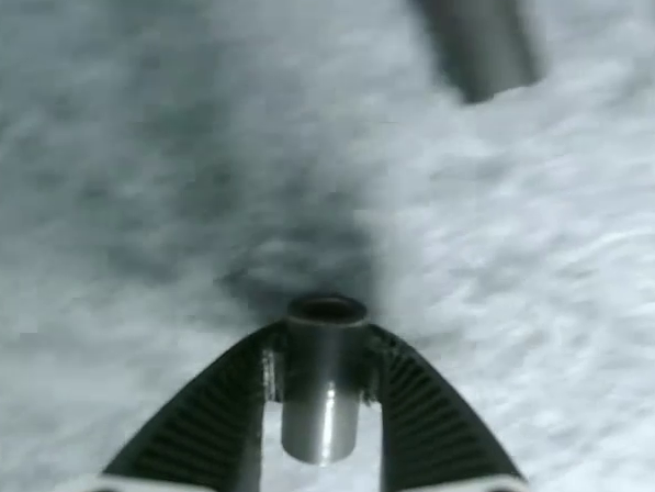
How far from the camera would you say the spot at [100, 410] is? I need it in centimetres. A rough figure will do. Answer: 13 centimetres
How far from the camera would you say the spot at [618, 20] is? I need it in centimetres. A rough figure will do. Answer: 10 centimetres
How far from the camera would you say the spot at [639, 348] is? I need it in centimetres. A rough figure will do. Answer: 13 centimetres
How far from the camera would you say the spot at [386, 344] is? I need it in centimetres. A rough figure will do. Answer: 11 centimetres
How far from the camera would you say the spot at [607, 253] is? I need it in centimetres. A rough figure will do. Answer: 12 centimetres
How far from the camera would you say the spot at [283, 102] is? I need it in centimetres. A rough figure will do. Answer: 11 centimetres
